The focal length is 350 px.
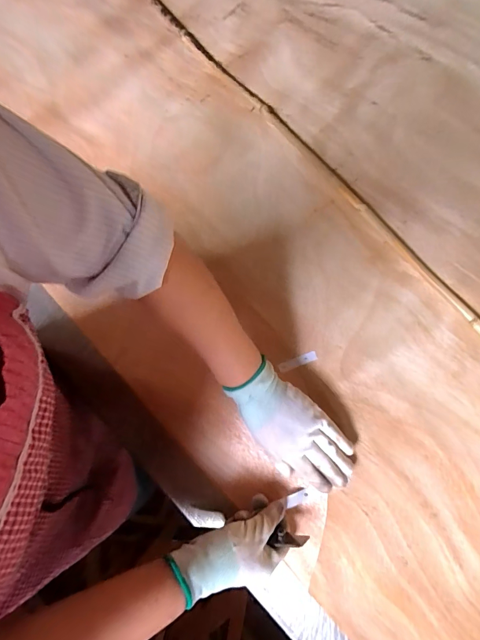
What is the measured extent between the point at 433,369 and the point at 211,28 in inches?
34.12

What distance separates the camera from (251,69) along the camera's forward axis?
2.438 feet

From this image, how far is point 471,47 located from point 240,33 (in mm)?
480

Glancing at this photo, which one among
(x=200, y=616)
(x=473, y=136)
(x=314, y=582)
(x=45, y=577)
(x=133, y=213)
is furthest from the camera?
(x=200, y=616)

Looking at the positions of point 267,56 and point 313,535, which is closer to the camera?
point 313,535

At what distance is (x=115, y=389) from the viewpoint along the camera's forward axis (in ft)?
1.795

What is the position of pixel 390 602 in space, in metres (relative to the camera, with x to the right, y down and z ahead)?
(0.178, 0.334, 0.391)

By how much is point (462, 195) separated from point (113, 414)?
2.185 feet

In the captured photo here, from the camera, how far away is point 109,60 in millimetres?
775

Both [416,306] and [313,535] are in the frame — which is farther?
[416,306]

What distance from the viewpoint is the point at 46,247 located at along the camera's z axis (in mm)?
256

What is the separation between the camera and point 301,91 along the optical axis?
0.680 m

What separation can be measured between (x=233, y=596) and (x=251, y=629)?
0.397 feet

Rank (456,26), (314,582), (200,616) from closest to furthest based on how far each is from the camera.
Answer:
(314,582) → (456,26) → (200,616)

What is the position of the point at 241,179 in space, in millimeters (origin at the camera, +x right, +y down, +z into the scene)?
(4, -239, 605)

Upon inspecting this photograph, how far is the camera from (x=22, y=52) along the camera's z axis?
877mm

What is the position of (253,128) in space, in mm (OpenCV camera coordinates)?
(26, -356, 661)

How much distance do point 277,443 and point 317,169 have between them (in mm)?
458

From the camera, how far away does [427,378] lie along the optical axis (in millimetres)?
468

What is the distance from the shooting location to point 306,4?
2.525ft

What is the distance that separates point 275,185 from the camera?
598 mm

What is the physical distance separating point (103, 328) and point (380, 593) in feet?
1.672

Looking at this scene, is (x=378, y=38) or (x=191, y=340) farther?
(x=378, y=38)
